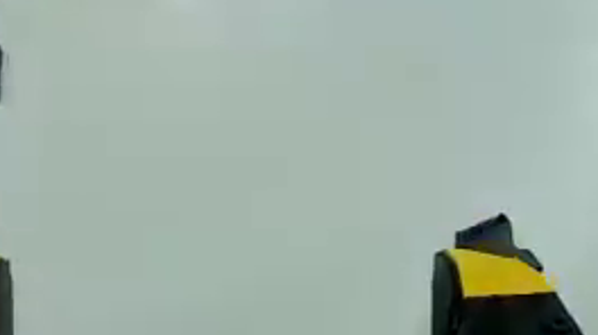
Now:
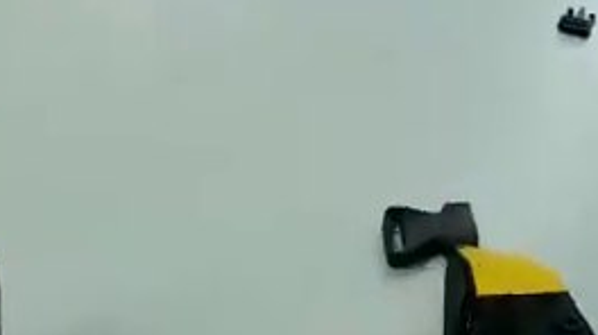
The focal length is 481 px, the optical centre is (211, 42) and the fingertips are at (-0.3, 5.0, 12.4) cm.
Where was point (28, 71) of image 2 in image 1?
[97, 94]
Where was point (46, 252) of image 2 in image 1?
[97, 267]
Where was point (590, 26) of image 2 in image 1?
out of view
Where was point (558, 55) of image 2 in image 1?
out of view
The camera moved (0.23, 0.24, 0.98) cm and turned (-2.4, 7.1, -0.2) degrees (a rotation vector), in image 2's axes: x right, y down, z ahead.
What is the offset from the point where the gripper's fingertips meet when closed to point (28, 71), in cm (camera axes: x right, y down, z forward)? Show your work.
Same point in image 1: (97, 94)
Lens distortion: small
Corrected for the turn = (97, 94) rotated by (2.4, -7.1, 0.2) degrees = (32, 75)
Disparity in x = 32 − 28 = 4 px, too small to triangulate
Depth ≈ 30.1 cm
Right of the camera ≈ -12.1 cm
Down from the camera ≈ 1.9 cm
From the fingertips = (right, down, depth) − fingertips = (-12.1, 1.9, 30.1) − (-0.3, 5.0, 12.4) = (-11.8, -3.1, 17.7) cm
Between the fingers? no
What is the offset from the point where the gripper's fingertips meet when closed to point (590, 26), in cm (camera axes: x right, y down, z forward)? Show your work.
Same point in image 1: out of view, so can't triangulate
Depth ≈ 20.2 cm
Right of the camera ≈ 20.7 cm
Down from the camera ≈ -0.9 cm
From the fingertips = (right, down, depth) − fingertips = (20.7, -0.9, 20.2) − (-0.3, 5.0, 12.4) = (21.0, -5.9, 7.8) cm
Between the fingers? no
